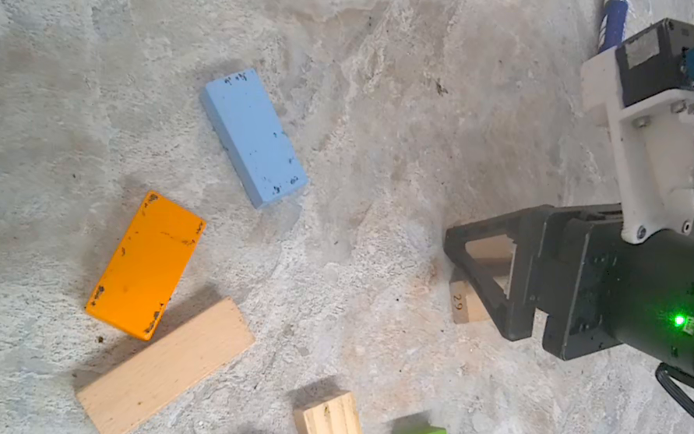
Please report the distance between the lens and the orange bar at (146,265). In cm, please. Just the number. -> 23.6
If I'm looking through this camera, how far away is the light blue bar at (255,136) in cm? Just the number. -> 27.5
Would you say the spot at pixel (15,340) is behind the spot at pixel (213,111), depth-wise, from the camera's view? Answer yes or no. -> no
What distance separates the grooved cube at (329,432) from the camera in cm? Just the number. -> 25.6
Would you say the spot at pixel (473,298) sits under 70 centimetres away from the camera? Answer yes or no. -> yes
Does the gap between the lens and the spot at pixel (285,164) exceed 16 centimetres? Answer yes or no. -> yes
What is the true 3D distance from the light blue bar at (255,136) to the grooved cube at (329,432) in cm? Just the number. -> 14.5
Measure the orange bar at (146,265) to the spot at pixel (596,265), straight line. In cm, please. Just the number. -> 20.8
